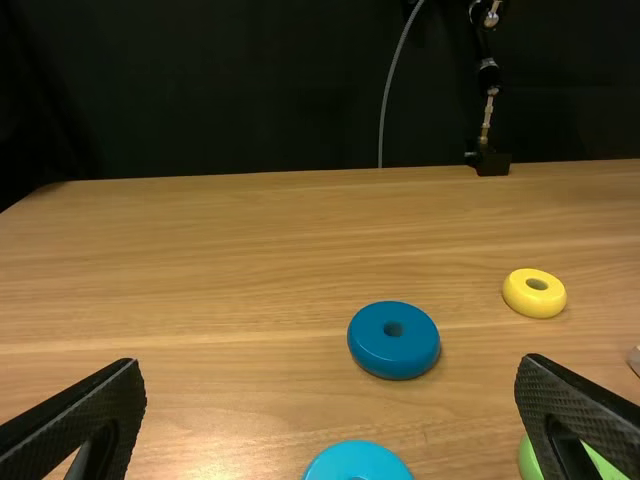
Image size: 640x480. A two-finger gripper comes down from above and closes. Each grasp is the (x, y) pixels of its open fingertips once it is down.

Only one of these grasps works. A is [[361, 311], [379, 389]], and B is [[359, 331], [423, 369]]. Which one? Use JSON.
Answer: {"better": "A", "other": "too_narrow"}

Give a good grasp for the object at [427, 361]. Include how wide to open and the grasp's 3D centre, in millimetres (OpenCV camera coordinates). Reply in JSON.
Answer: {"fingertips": [[334, 337], [452, 353]], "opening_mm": 87, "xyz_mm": [51, 80, 290]}

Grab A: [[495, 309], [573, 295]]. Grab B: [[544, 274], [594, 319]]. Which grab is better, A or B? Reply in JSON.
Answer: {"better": "A", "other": "slips"}

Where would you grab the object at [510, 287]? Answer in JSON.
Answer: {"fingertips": [[489, 285], [578, 313]]}

